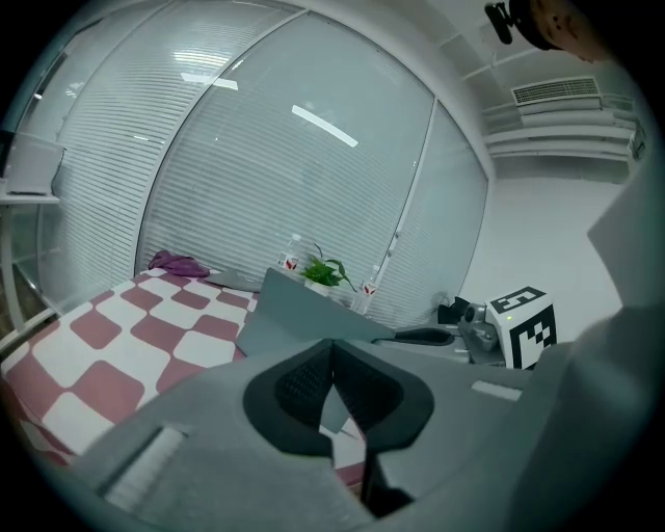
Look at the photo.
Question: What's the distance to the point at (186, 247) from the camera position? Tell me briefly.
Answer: The range from the camera to the point at (186, 247) is 46.5 centimetres.

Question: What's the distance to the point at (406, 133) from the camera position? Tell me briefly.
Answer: The range from the camera to the point at (406, 133) is 70.2 centimetres.

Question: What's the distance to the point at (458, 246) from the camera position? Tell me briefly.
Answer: The range from the camera to the point at (458, 246) is 110.3 centimetres.

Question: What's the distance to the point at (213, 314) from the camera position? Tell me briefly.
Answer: The range from the camera to the point at (213, 314) is 28.8 centimetres.

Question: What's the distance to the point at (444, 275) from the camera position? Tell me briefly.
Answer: The range from the camera to the point at (444, 275) is 109.8 centimetres.

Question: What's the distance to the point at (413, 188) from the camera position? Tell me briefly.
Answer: The range from the camera to the point at (413, 188) is 78.5 centimetres.

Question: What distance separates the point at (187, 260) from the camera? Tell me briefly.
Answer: Looking through the camera, the point at (187, 260) is about 38.4 centimetres away.

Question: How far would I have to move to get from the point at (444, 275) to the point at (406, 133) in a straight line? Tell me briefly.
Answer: As the crow flies, the point at (444, 275) to the point at (406, 133) is 104.7 centimetres.

